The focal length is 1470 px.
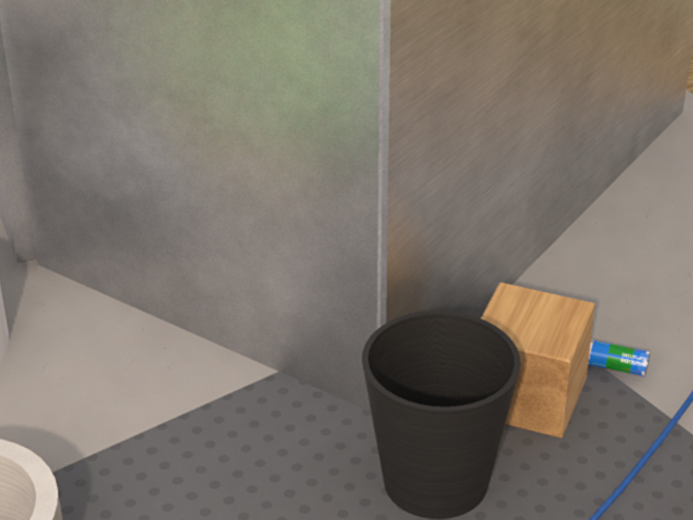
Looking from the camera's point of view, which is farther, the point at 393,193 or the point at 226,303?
the point at 226,303

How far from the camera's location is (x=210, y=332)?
841 millimetres

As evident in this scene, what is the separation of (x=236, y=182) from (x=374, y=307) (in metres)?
0.098

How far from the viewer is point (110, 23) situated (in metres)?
0.761

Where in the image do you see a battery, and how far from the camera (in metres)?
[619, 358], 0.812 metres

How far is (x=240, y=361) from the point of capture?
83.0 cm

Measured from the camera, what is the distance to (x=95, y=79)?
31.11 inches

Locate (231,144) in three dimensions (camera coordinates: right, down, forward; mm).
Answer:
(-59, -59, 754)

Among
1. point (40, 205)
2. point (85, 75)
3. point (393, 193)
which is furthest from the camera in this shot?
point (40, 205)

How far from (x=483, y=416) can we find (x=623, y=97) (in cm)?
33.8

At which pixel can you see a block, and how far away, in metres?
(543,354), 0.749 metres

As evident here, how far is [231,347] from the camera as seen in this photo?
837 mm

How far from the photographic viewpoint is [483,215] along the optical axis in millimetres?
817

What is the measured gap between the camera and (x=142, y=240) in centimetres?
83.5

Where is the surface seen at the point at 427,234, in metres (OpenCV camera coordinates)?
(0.042, -0.013, 0.764)

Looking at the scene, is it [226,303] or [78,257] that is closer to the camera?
[226,303]

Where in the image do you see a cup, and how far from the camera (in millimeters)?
[438,441], 687 millimeters

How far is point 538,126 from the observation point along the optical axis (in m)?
0.843

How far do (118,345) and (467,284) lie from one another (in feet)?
0.667

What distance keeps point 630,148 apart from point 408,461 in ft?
1.219
